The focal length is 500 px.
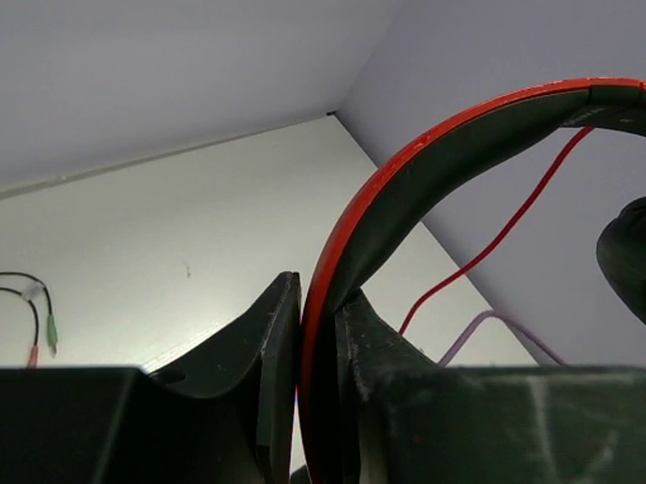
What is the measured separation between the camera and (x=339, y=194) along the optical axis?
0.883 meters

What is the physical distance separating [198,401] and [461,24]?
0.847 m

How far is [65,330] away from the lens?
569 mm

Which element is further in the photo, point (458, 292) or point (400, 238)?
point (458, 292)

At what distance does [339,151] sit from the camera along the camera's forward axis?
3.112 ft

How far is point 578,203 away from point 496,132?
71.6 cm

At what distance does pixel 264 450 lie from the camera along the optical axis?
0.257 ft

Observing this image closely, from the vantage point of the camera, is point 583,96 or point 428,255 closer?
point 583,96

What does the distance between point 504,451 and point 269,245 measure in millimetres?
732

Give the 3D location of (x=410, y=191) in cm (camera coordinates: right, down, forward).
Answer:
(2.2, -1.2, 12.1)

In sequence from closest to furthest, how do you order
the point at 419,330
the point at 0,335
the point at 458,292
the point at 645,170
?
the point at 0,335, the point at 645,170, the point at 419,330, the point at 458,292

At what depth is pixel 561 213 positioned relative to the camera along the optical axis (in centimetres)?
76.9

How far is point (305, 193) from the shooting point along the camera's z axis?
84.9cm

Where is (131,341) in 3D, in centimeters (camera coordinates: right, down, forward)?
(-22.6, 11.7, 59.3)

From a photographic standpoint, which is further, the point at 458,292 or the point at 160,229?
the point at 458,292

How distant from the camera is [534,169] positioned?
2.543ft

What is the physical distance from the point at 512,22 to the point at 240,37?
0.401 m

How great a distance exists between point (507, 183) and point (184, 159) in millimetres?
525

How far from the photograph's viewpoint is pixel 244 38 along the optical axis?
67.1cm

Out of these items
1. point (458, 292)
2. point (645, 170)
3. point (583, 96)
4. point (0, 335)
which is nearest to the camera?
point (583, 96)

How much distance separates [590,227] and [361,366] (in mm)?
782

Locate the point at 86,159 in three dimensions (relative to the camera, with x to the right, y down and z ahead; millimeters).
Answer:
(-323, -114, 683)

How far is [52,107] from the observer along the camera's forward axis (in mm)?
575
